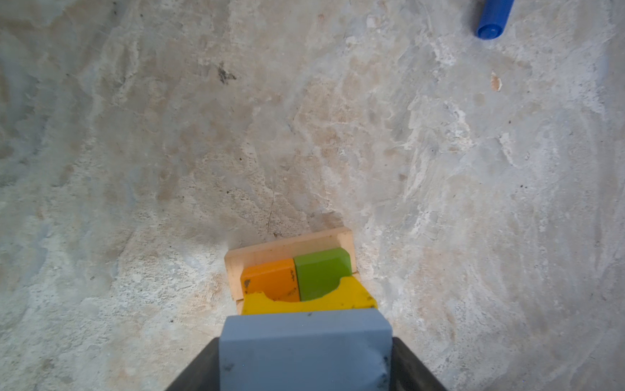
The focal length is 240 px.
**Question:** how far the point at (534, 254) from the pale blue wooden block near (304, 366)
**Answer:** 20.1 centimetres

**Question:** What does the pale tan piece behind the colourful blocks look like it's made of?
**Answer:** Wood, by the look of it

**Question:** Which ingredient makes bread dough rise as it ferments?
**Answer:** Yeast

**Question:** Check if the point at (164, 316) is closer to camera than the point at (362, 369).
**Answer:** no

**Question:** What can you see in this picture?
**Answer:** There are orange, green and yellow blocks by a pale wooden piece, a grey-blue block in front of dark gripper parts, and part of a blue object on a mottled surface.

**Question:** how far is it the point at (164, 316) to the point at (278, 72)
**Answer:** 15.2 centimetres

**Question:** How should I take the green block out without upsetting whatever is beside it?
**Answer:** Grip it gently by its sides and lift it straight up so its neighbours stay put.

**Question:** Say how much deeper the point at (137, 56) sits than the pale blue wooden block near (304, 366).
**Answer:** 5.1 centimetres

